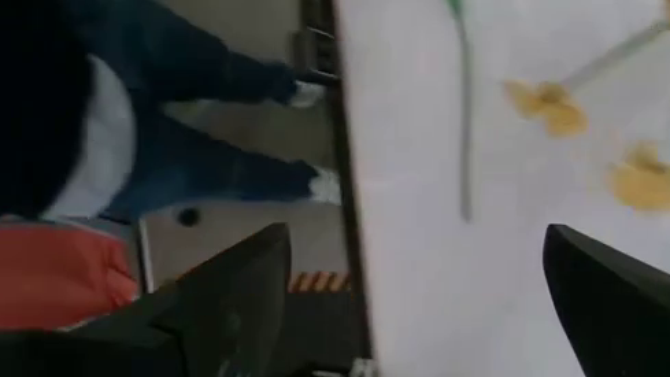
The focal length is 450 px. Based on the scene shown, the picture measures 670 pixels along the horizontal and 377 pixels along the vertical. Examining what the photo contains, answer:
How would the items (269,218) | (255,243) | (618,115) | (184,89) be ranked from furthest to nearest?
(269,218) → (184,89) → (618,115) → (255,243)

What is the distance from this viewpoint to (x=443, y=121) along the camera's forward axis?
397 millimetres

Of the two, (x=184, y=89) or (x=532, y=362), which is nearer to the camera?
(x=532, y=362)

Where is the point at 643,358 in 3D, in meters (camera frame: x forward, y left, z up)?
(0.069, -0.050, -0.028)

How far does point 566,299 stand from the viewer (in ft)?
0.300

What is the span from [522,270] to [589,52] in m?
0.187

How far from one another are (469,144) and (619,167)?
121mm

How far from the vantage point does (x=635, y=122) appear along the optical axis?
0.318 m

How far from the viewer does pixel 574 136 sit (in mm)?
341

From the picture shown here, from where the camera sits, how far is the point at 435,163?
0.404 metres

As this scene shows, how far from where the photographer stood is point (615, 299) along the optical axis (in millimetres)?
75

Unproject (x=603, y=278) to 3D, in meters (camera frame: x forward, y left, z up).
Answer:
(0.078, -0.049, -0.017)

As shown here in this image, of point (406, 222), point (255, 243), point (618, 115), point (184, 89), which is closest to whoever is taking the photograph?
point (255, 243)

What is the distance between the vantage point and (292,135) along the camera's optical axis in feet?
4.727

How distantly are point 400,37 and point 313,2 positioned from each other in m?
0.098

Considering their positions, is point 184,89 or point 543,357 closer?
point 543,357

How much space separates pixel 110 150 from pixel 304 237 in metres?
0.828

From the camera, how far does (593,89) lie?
0.331 meters

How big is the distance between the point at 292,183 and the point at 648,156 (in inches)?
37.67

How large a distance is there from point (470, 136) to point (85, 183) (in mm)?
544

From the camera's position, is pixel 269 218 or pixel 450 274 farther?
pixel 269 218

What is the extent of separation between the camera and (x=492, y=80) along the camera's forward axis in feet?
1.218

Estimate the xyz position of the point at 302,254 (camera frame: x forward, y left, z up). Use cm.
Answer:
(145.1, 10.1, -20.9)
